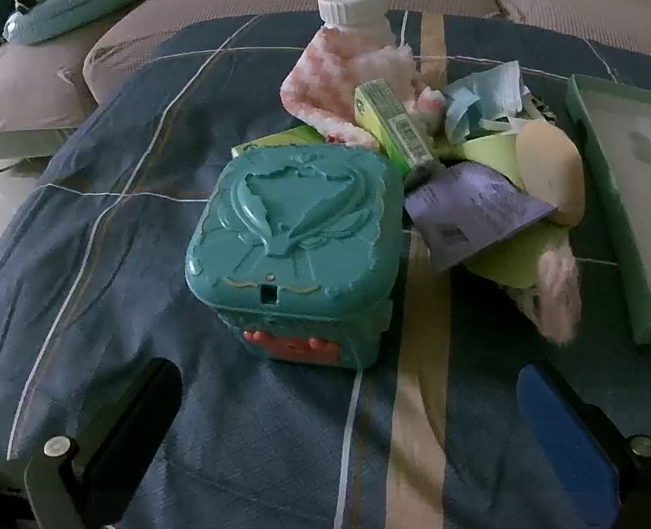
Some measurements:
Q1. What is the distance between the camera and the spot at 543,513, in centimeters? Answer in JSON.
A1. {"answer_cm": 13.3}

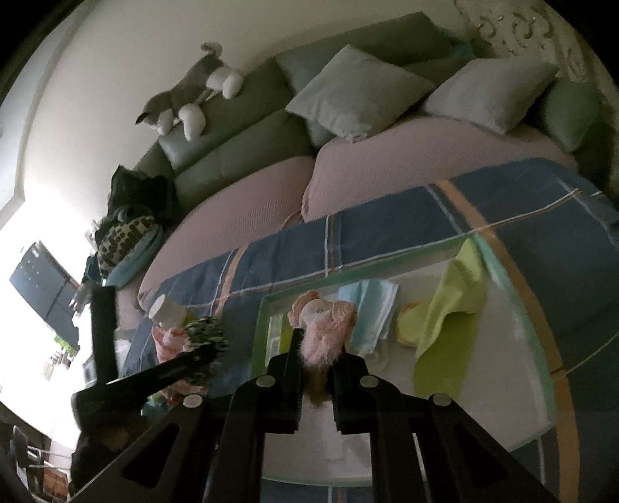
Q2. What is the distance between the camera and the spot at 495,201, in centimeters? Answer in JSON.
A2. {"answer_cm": 27.5}

